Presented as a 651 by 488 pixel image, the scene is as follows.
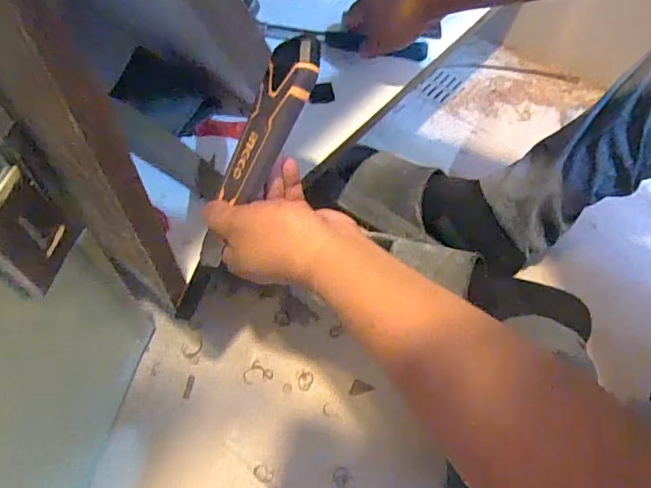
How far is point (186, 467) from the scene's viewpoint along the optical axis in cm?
48.5

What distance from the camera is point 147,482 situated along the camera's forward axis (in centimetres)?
47.3

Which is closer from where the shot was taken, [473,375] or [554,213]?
[473,375]

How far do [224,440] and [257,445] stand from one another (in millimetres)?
36

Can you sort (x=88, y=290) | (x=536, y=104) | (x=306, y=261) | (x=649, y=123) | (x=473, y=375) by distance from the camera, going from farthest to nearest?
(x=536, y=104)
(x=88, y=290)
(x=649, y=123)
(x=306, y=261)
(x=473, y=375)

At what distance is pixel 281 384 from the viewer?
0.533m

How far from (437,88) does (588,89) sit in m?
0.268

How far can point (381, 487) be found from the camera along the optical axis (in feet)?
1.554

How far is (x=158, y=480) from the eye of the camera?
0.476 meters

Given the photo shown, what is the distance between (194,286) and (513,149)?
56.8 cm

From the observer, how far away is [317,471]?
486 mm

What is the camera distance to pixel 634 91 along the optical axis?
490mm

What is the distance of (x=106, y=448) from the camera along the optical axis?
489 mm

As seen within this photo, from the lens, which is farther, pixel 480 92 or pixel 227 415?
pixel 480 92

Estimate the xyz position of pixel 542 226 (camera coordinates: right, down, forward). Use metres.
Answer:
(0.253, -0.021, 0.548)

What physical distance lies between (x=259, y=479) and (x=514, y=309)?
1.021 ft

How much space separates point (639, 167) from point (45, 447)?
26.67 inches

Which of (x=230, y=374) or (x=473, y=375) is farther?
(x=230, y=374)

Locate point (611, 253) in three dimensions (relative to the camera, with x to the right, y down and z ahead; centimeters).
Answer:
(40.5, 1.3, 66.4)

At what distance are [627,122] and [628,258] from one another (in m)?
0.250

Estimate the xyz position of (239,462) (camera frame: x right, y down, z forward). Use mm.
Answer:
(-89, 228, 489)

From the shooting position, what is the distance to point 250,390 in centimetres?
52.9

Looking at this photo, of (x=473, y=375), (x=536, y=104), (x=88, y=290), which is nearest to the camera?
(x=473, y=375)
